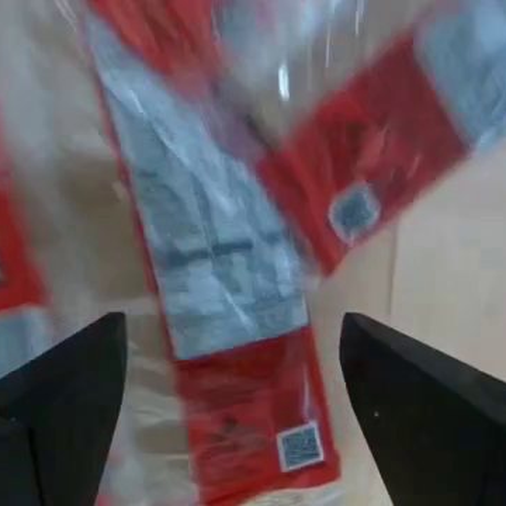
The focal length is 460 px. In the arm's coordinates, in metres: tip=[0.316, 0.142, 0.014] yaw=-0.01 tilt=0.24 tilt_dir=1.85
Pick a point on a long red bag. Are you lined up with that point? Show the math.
Long red bag: pixel (229, 367)
Where the gripper would land: (237, 325)
Gap right in the image: about -0.002 m
Gap up in the image: about -0.011 m
Image right, in the arm's axes = (cos(yaw), sin(yaw)) = (cos(-0.01), sin(-0.01)) = (1.000, -0.010)
Image up, in the arm's axes = (-sin(yaw), cos(yaw)) = (0.010, 1.000)
Move = gap right * image right + gap up * image up = -0.002 * (1.000, -0.010) + (-0.011) * (0.010, 1.000) = (-0.002, -0.011) m
New position = tip + move = (0.316, 0.142) + (-0.002, -0.011) = (0.314, 0.131) m
Distance to move = sqrt((-0.002)^2 + (-0.011)^2) = 0.011 m
Lined up (within 0.02 m)? 0.011 < 0.02, so yes
